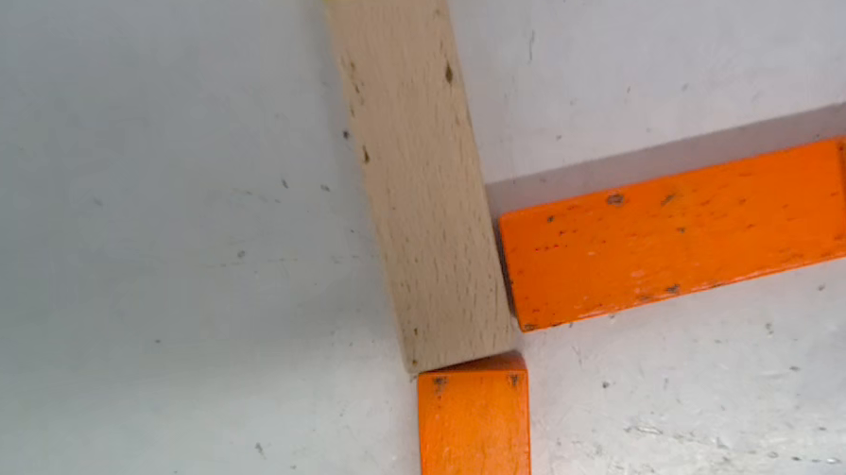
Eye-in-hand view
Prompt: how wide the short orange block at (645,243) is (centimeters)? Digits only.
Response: 2.7

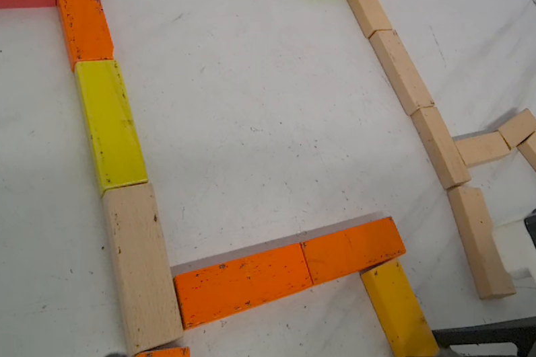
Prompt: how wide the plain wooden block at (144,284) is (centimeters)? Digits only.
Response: 3.1

